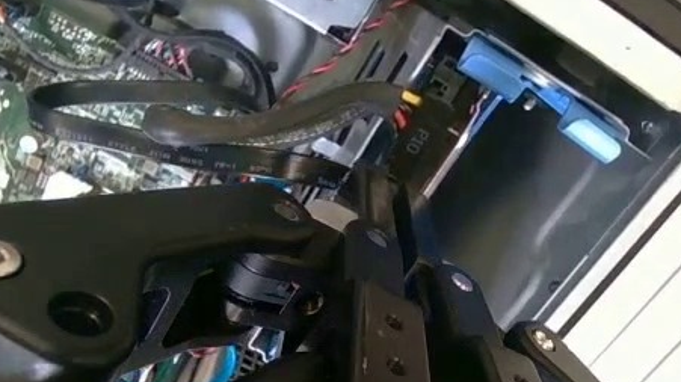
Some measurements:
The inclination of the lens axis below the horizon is 67 deg.
